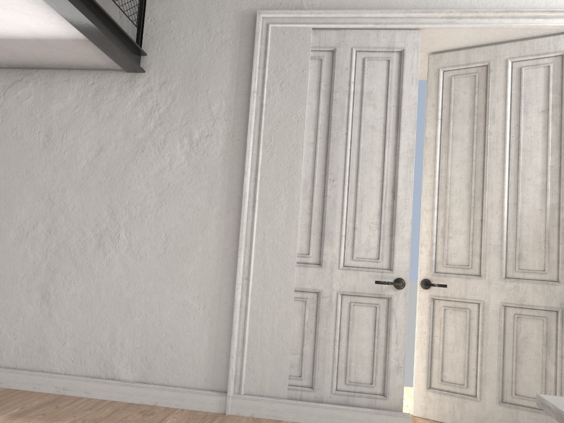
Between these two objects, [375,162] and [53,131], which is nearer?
[375,162]

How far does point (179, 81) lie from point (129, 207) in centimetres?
103

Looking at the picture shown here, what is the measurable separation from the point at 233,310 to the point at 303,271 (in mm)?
570

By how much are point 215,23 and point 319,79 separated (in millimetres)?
917

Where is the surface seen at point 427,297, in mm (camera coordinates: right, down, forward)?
(1098, 620, 3695)

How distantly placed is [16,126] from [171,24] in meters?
1.47

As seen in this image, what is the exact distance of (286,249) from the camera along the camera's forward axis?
3479 mm

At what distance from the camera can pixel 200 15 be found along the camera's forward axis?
3.75 meters

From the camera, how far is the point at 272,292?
3.46 m

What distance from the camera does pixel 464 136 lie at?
12.2 feet

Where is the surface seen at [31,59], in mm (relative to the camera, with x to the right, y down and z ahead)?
(-1895, -1178, 3690)

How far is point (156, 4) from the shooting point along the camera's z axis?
12.5ft

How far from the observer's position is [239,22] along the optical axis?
3.70 meters

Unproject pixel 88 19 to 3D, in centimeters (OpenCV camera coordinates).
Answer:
(-116, -118, 293)

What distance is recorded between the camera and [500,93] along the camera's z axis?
11.8 feet

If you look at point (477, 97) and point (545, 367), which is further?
point (477, 97)

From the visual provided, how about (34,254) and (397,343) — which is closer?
(397,343)

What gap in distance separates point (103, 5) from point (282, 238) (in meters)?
2.34

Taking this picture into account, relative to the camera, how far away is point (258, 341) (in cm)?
344

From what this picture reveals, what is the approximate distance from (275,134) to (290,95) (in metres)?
0.31

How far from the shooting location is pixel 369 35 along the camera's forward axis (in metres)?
3.57
